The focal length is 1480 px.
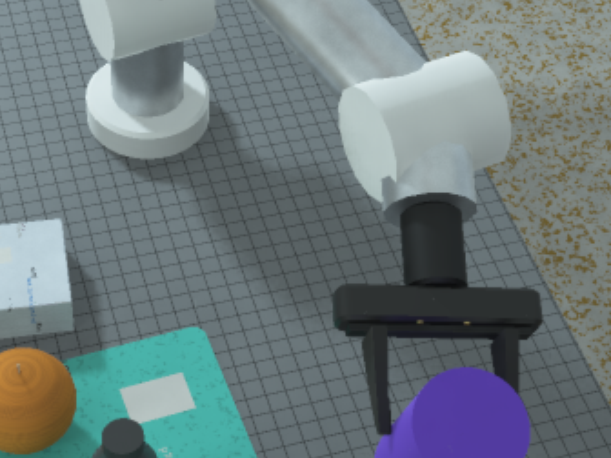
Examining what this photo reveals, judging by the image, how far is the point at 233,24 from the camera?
1.54 meters

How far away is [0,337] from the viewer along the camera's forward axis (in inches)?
49.49

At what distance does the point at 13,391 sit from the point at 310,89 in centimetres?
49.2

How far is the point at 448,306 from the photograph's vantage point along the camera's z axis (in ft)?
3.39

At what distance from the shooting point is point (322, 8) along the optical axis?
1.10m

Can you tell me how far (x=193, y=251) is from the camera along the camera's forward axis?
133.6 cm

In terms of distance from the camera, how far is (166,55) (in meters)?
1.34

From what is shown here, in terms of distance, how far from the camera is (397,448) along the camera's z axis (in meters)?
0.99

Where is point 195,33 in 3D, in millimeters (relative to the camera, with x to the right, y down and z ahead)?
(-98, -175, 1329)

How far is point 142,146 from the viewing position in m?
1.39

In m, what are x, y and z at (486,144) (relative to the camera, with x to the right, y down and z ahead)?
(0.132, -0.062, 1.081)

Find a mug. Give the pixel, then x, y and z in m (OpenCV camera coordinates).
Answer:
(451, 451), at (0.094, 0.142, 0.947)
